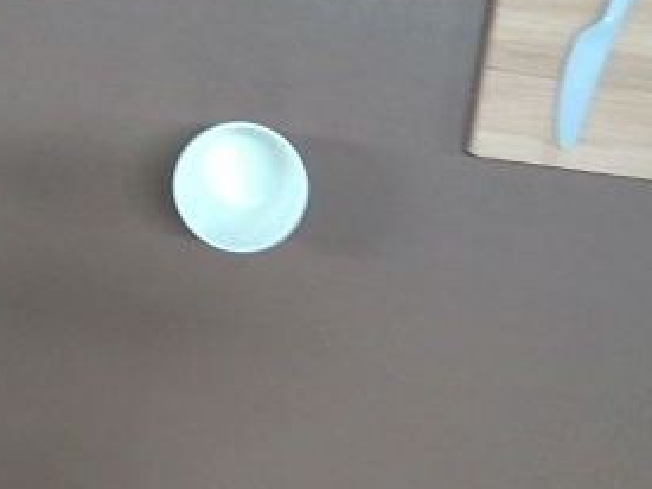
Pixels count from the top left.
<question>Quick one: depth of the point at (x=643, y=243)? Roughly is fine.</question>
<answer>63 centimeters</answer>
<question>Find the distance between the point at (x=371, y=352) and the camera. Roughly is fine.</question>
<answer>64 centimeters</answer>
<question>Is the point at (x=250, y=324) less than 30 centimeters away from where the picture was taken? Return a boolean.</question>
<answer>false</answer>
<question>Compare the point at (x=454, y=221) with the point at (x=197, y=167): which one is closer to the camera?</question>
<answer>the point at (x=197, y=167)</answer>
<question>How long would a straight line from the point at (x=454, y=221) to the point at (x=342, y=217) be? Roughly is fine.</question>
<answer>7 centimeters</answer>
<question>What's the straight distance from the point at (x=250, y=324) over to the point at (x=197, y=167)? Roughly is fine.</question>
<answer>14 centimeters</answer>
